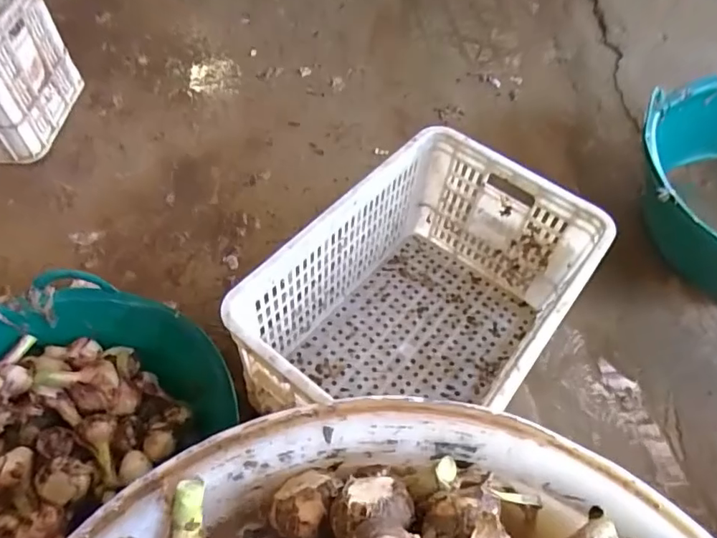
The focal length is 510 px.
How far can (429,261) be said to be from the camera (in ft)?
3.627

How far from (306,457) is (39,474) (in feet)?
1.564

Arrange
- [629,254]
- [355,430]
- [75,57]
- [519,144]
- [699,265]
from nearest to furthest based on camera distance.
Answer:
1. [355,430]
2. [699,265]
3. [629,254]
4. [519,144]
5. [75,57]

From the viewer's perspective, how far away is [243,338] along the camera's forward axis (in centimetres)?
64.4

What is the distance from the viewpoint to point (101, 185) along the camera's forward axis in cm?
125.6

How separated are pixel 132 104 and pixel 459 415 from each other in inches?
54.41

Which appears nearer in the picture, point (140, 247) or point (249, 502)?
point (249, 502)

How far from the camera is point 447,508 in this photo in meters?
0.368

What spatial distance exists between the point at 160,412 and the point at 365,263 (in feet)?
1.496

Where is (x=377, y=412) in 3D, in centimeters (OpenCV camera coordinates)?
(1.7, 12.4, 44.2)

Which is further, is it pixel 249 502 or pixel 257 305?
pixel 257 305

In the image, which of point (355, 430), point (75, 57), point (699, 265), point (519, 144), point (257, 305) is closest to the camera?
point (355, 430)

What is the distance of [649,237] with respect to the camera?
107.9 centimetres

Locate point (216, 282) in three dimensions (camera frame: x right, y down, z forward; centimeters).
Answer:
(-29.6, 2.8, 106.4)

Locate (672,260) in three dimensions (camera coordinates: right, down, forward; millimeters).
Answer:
(630, -18, 1020)

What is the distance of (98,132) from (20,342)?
810 millimetres

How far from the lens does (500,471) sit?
0.428m

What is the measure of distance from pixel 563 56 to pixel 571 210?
1015mm

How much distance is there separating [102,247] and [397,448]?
3.057 ft

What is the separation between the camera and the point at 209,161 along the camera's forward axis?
1.296 meters

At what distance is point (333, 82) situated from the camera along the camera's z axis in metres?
1.499

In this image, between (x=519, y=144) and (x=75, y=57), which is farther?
(x=75, y=57)

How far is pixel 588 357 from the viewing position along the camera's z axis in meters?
0.993
